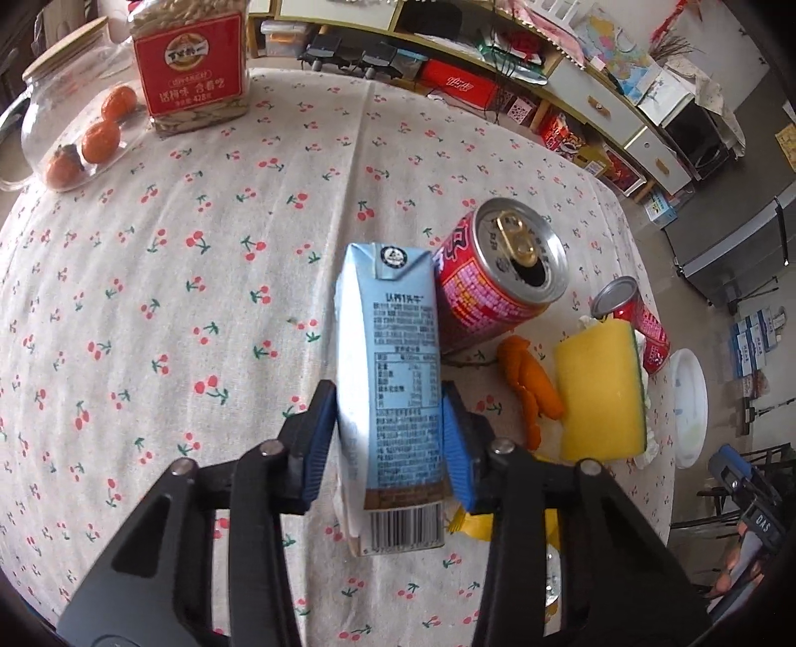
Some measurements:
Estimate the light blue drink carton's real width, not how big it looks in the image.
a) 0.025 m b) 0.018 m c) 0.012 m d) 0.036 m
d
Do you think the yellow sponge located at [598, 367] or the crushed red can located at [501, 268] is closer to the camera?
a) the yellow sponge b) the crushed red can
b
